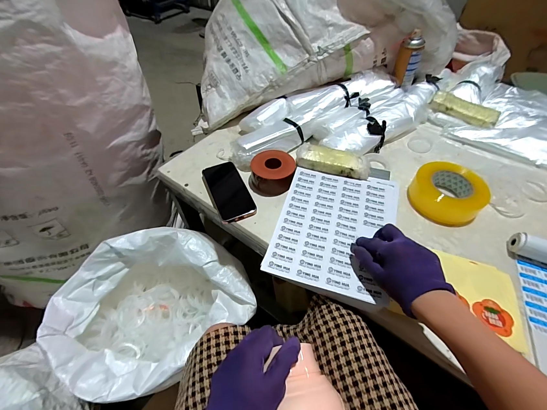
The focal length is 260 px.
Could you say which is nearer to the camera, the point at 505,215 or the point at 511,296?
the point at 511,296

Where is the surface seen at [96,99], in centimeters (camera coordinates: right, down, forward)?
(-38.4, -22.9, 56.2)

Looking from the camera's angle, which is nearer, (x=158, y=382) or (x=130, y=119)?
(x=158, y=382)

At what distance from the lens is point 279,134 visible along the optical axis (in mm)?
627

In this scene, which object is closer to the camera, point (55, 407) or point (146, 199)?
point (55, 407)

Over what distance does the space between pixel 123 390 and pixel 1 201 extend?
46.7cm

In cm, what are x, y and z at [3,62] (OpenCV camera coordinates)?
(-44.1, -23.3, 42.2)

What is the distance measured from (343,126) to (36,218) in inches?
30.47

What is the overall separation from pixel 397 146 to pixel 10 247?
3.376ft

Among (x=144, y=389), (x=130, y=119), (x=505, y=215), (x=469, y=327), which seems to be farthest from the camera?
(x=130, y=119)

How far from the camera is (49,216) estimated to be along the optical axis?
0.634 m

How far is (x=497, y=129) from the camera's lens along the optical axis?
68.4 cm

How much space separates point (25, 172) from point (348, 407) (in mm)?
721

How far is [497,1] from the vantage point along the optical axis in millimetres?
1567

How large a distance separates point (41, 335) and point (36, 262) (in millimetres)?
306

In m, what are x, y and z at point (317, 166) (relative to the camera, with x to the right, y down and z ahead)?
(0.096, -0.084, 0.565)

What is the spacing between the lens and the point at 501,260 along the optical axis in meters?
0.474

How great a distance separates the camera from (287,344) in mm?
322

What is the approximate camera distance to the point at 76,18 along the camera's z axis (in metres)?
0.503

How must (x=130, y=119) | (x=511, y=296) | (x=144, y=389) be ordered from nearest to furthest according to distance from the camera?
(x=511, y=296) < (x=144, y=389) < (x=130, y=119)

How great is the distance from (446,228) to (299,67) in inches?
21.16

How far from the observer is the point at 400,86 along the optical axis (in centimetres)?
78.5

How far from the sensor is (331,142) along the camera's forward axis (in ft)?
2.007
